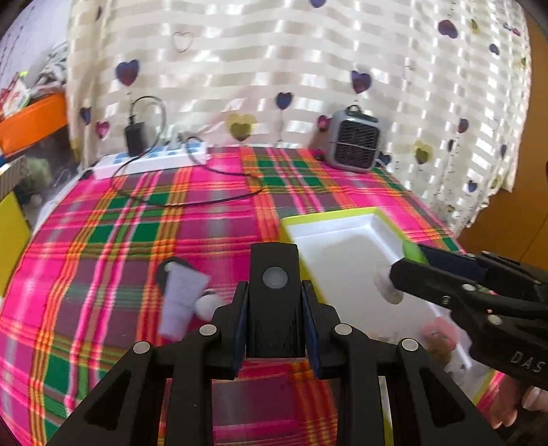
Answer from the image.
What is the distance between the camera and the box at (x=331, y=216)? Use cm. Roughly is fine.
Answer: Looks like 27 cm.
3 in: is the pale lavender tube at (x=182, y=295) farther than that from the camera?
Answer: Yes.
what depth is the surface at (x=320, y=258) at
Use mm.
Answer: Roughly 252 mm from the viewpoint.
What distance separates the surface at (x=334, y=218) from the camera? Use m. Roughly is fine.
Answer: 0.28 m or so.
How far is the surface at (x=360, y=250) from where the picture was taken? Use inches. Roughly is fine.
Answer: Approximately 11 in.
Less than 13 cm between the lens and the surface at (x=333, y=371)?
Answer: Yes.
